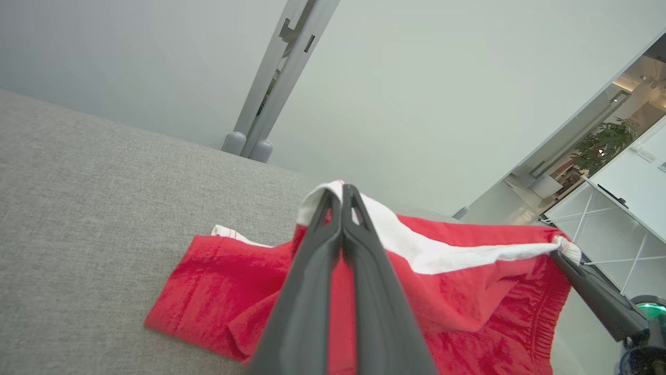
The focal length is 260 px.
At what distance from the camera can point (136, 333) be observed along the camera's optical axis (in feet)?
0.44

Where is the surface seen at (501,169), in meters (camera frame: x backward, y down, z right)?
(-1.001, -0.040, 0.672)

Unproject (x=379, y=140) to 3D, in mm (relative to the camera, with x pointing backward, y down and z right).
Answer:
(-723, -110, 132)

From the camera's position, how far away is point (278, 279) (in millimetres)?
183

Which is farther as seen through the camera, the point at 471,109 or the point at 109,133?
the point at 471,109

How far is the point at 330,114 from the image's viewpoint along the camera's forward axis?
0.62 m

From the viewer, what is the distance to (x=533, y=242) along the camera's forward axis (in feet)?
0.76

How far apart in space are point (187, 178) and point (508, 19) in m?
0.75

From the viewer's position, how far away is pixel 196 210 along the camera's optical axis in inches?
8.52

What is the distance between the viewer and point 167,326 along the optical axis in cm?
13.5

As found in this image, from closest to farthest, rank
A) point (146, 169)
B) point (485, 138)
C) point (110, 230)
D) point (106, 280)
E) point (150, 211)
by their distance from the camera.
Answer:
point (106, 280), point (110, 230), point (150, 211), point (146, 169), point (485, 138)

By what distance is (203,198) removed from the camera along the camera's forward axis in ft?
0.76

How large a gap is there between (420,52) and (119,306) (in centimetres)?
65.8

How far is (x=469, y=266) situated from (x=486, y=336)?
0.334 ft

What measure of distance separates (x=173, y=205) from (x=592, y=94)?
4.157 feet

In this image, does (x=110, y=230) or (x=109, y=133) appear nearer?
(x=110, y=230)

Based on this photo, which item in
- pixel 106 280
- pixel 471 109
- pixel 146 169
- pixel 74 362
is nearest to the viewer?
pixel 74 362

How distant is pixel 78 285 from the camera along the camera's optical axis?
13.6 cm

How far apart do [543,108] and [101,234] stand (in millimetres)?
1126

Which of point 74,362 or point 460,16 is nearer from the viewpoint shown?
point 74,362

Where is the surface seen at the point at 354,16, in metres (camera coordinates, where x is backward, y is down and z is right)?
(-0.491, -0.318, 0.041)

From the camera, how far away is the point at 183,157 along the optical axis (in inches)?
10.32

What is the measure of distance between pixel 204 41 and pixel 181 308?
0.47m
